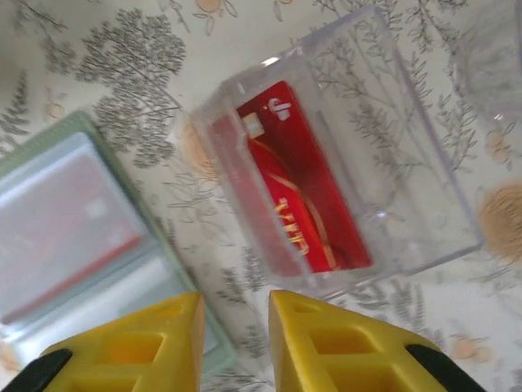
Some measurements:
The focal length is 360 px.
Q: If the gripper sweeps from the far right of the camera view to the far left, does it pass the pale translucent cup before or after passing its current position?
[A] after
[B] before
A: B
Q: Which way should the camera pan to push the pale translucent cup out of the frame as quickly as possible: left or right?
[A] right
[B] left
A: B
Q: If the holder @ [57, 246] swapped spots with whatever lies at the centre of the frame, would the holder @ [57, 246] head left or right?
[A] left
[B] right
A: B
